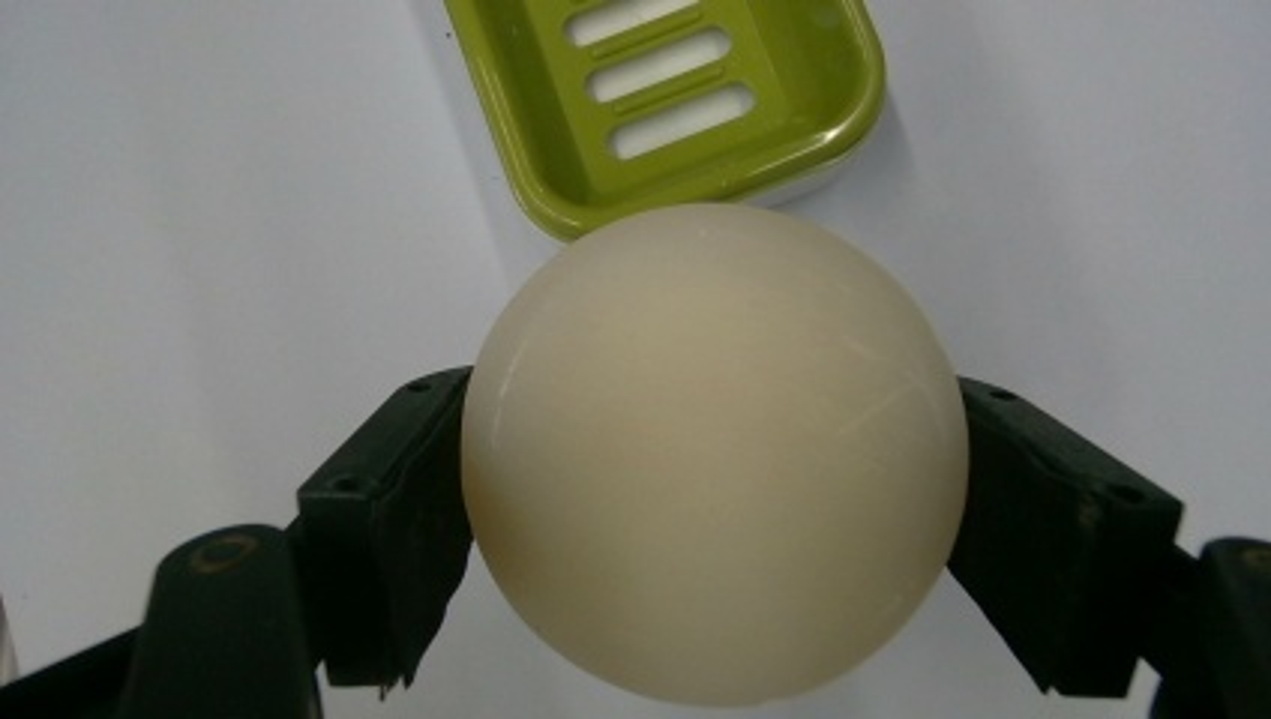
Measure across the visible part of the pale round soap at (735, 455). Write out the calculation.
Physical size ≈ 6.2 cm
Edges: (463, 455), (966, 455)
Size in pixels = 966 − 463 = 503 px
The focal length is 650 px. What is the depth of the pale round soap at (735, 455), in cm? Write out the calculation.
Distance = focal length × physical size / size in pixels = 650 × 6.2 / 503 = 8.0 cm
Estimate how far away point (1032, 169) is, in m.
0.18
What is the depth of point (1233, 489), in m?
0.18
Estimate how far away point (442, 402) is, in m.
0.09
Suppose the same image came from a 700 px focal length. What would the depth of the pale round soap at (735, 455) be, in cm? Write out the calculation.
Distance = focal length × physical size / size in pixels = 700 × 6.2 / 503 = 8.6 cm
